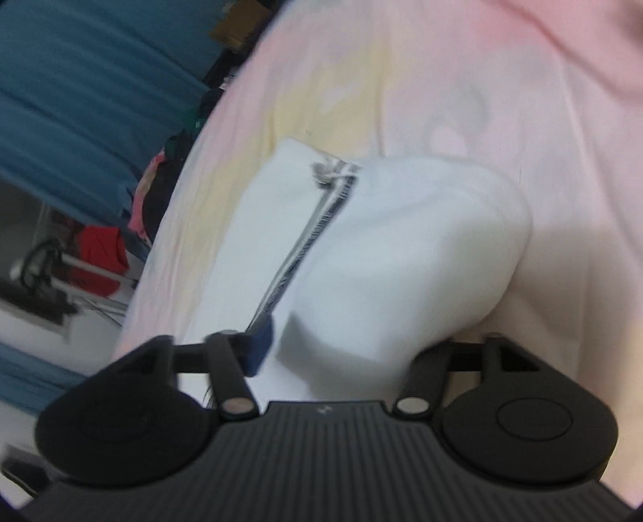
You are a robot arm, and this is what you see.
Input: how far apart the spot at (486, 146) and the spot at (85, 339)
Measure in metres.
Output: 2.310 metres.
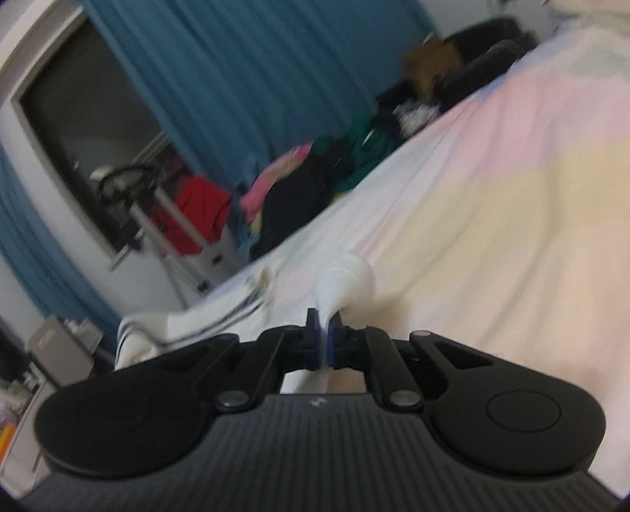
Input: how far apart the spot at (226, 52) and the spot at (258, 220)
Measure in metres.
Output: 0.961 metres.
